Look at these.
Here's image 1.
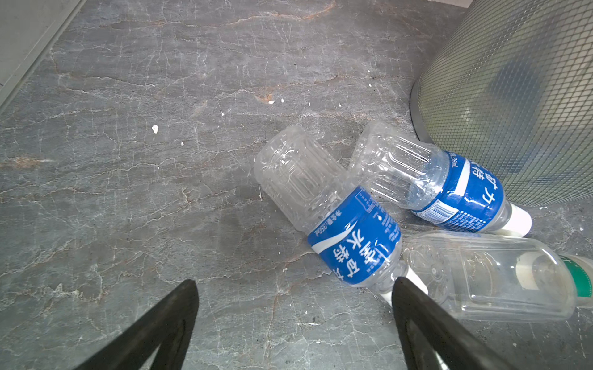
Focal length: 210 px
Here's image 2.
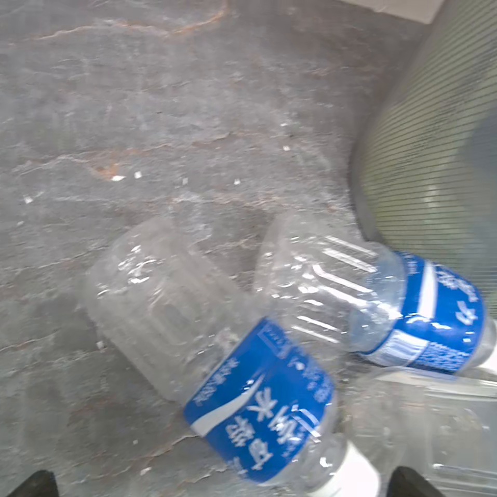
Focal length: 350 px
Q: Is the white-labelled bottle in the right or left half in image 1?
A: Right
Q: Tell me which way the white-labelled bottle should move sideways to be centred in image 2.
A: Left
